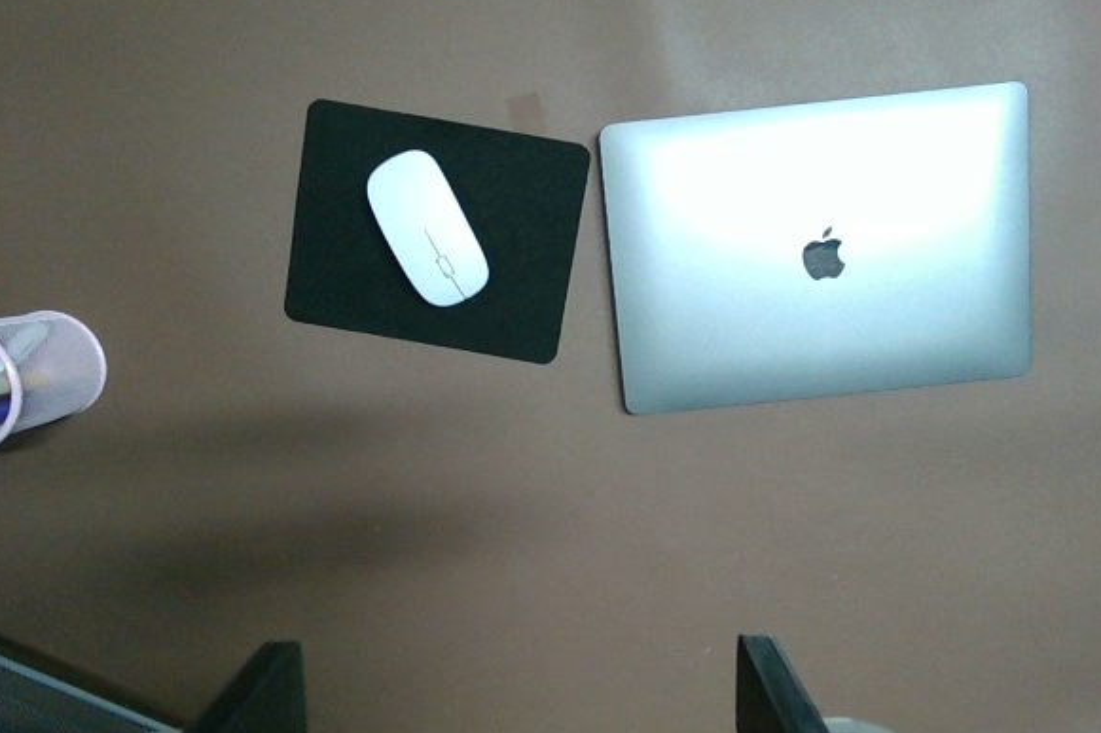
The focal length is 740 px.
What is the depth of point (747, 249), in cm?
52.7
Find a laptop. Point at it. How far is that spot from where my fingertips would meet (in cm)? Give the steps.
Where the fingertips would meet: pixel (524, 655), depth ≈ 16.4 cm
Laptop: pixel (812, 250), depth ≈ 52.6 cm
Forward = object depth - fingertip depth = 52.6 - 16.4 = 36.2 cm
Right of the fingertips ≈ 18.4 cm
Down from the fingertips ≈ -15.3 cm
Distance = √(forward² + right² + down²) = √(36.2² + 18.4² + (-15.3)²) = 43.4 cm
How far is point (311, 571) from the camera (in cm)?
57.7
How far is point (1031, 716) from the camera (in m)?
0.59
